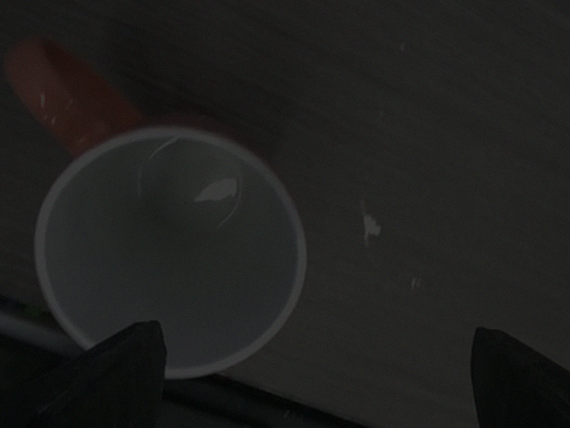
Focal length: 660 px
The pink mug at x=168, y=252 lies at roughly 29.4 centimeters from the camera.
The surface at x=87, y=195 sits 21.8 centimeters from the camera.
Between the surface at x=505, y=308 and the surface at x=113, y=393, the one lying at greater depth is the surface at x=505, y=308.
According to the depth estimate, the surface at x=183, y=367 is 21.2 centimeters from the camera.
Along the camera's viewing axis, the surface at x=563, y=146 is 31.1 centimeters out.
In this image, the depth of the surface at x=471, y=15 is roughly 29.0 centimeters.
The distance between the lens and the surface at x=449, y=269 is 32.4 centimeters.
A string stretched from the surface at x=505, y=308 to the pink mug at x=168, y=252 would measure 17.4 centimeters.
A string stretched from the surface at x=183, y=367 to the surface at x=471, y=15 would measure 19.5 centimeters.
